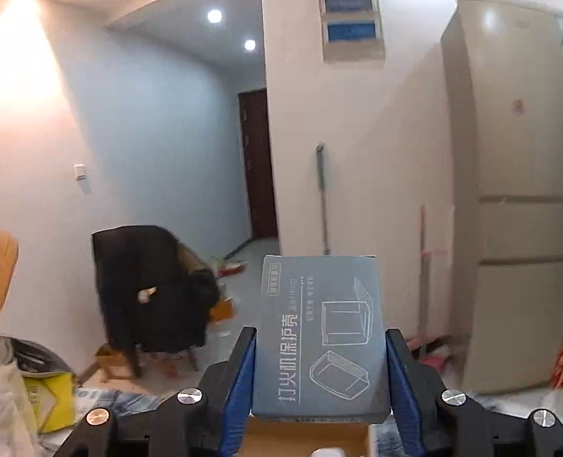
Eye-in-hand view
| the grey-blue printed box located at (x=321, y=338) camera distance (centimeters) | 11 |
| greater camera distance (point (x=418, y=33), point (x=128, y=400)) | point (x=418, y=33) |
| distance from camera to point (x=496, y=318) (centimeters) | 108 |
